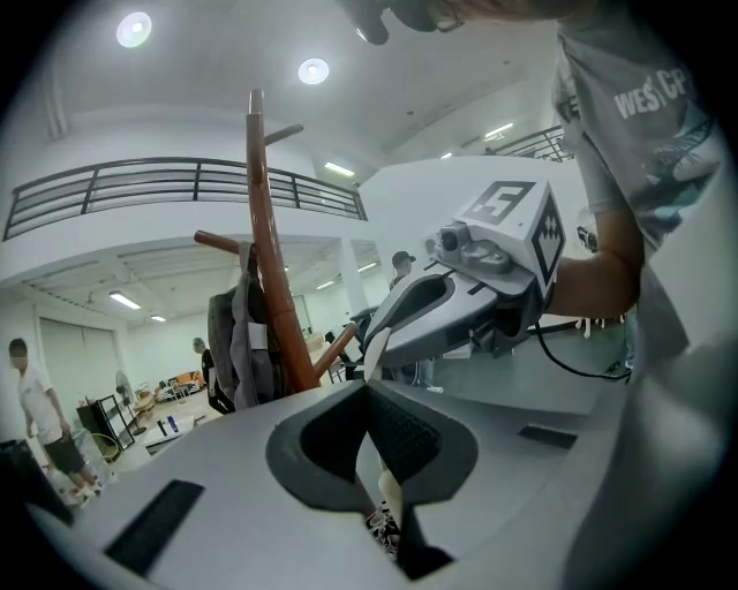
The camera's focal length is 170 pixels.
Q1. How far does the camera sit from the spot at pixel (400, 323) in centimetres?
A1. 13.1 cm

Q2. Is the distance from the camera to the spot at pixel (467, 191) greater than the distance to the spot at pixel (517, 257)?
A2. yes

Q3. What's the depth to the spot at pixel (466, 167) in centimetres?
A3. 210.0 cm

Q4. Has the spot at pixel (498, 193) got more than 20 cm of space between it and the camera?
A4. no

Q5. How much distance separates the camera from the spot at pixel (415, 273) in centimetres?
A5. 17.4 cm

Q6. From this vantage point, how far off is the spot at pixel (339, 190) in centimetres?
A6. 323.1 cm

